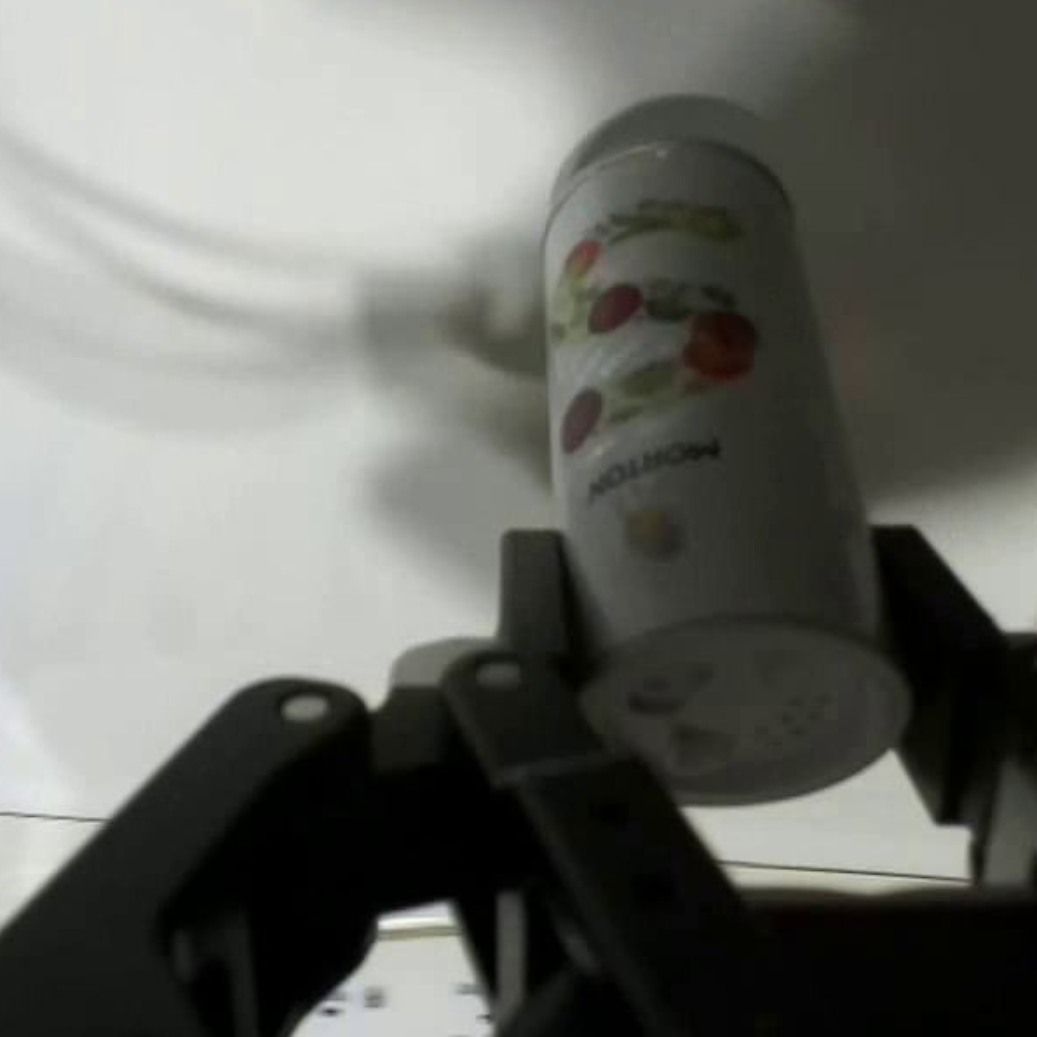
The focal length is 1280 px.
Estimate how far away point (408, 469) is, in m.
0.308
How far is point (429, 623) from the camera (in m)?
0.359
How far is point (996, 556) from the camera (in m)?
0.313
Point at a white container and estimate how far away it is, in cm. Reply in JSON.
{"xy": [750, 691], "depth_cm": 14.4}
